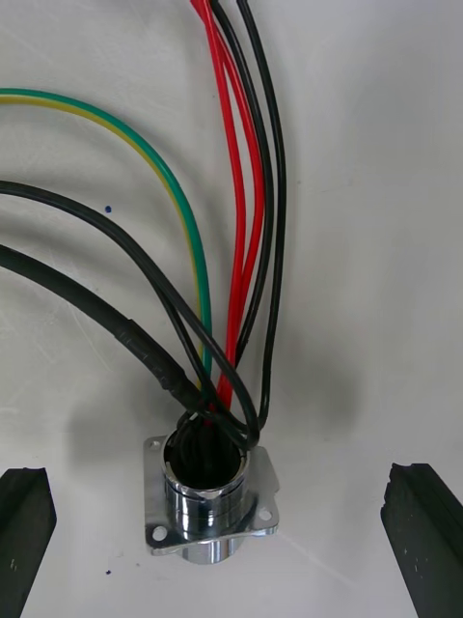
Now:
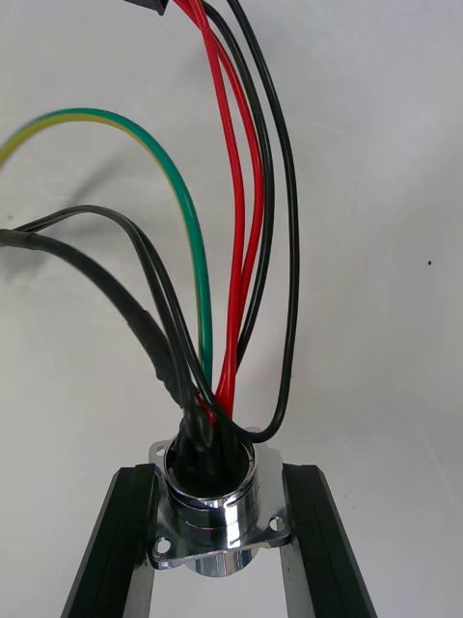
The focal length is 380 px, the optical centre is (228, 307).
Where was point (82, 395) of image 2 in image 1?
out of view
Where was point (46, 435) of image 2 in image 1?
out of view
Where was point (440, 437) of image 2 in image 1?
hidden
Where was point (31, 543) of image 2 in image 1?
out of view
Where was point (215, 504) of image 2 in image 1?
moved
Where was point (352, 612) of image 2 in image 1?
on the gripper
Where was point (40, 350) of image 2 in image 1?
out of view
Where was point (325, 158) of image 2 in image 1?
out of view
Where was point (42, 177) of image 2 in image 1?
out of view
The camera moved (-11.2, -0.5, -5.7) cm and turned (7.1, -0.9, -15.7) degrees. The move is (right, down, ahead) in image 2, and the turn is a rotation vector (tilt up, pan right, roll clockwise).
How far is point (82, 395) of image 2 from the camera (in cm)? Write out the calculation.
Same point in image 1: out of view, so can't triangulate
Estimated depth: about 16.3 cm
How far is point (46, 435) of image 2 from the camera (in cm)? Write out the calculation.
Same point in image 1: out of view, so can't triangulate
Estimated depth: about 16.5 cm
